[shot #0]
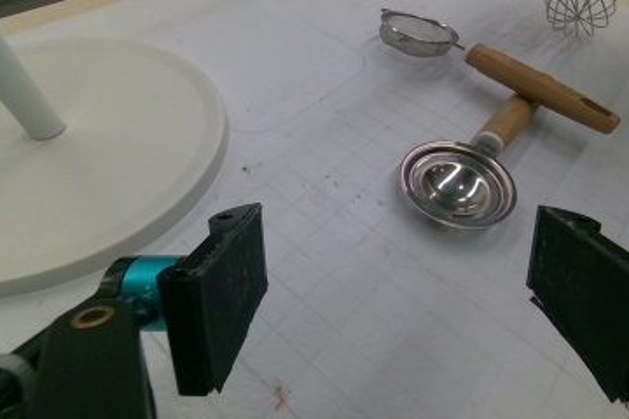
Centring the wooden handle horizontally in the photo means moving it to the left.
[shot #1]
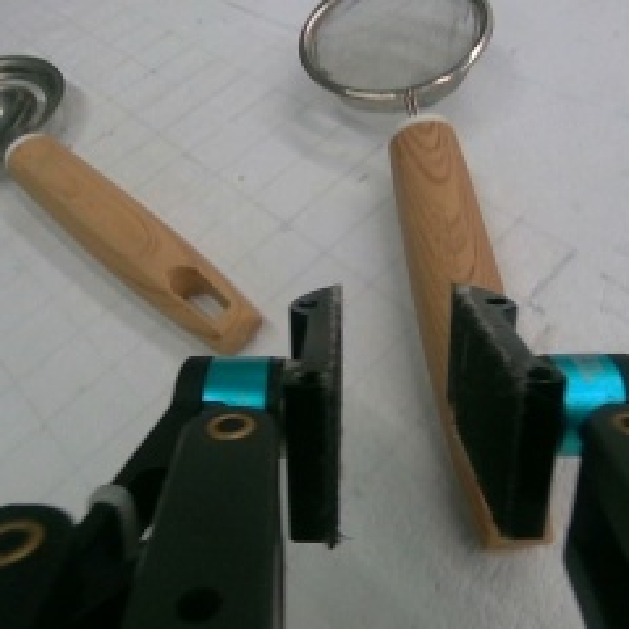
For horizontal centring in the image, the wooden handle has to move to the right.
